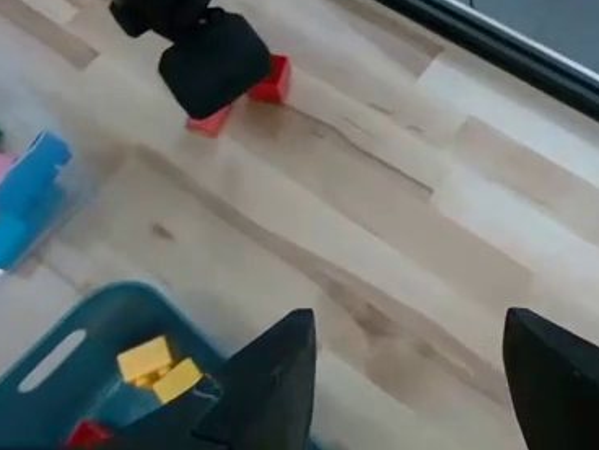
- Looking at this picture, how long is the blue block at [25, 185]?
- 6.6 centimetres
- How far would I have to move to get from the teal rectangular plastic tray at [21, 418] to the blue block at [25, 185] in a straight line?
- 16.2 centimetres
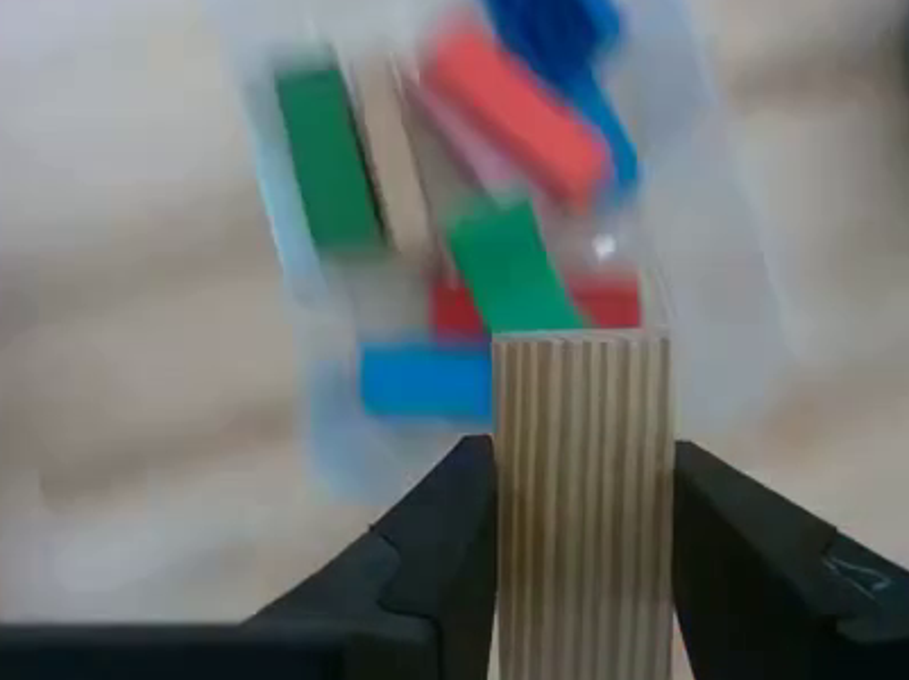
- Looking at this picture, how long is the green block at [345, 230]?
- 6.8 centimetres
- How far would I have to move to get from the green block at [345, 230] to the wooden block at [583, 386] in a straight line?
- 18.2 centimetres
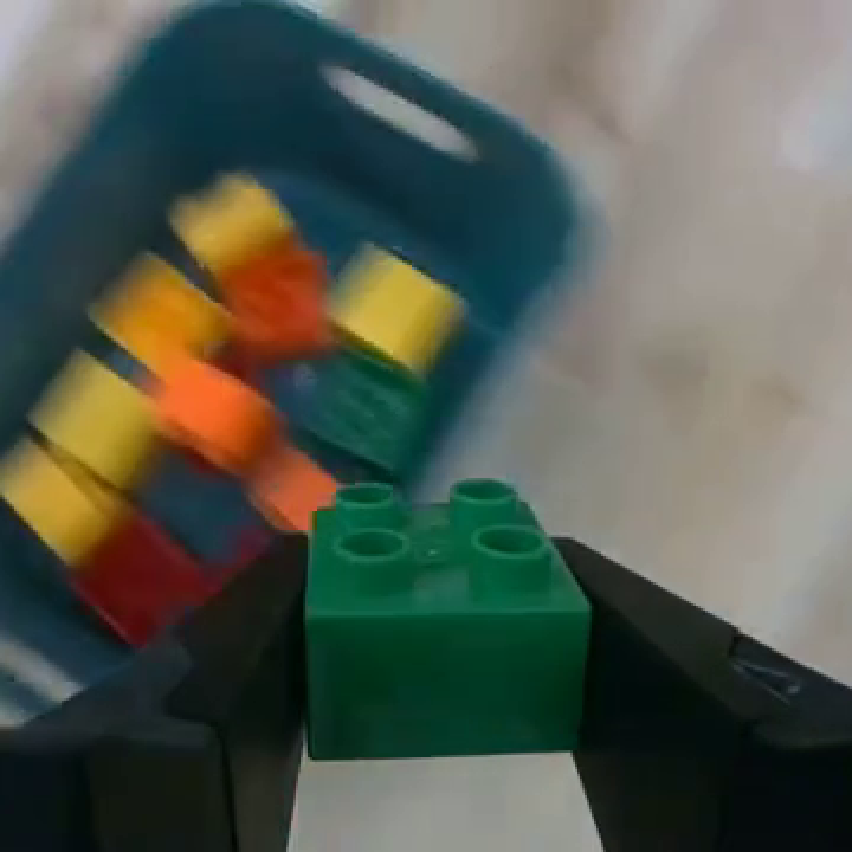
- Looking at this picture, how long is the orange block at [221, 417]?
- 4.0 centimetres
- How far would I have to move to get from the green block at [446, 614] to the orange block at [221, 417] in a straight line?
- 15.5 centimetres
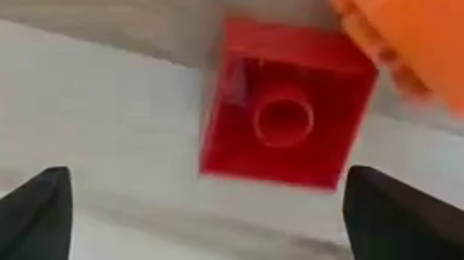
- How far would I have to move to get from the red block at [296, 75] to the orange block at [419, 6] in a straight line?
- 2.9 centimetres
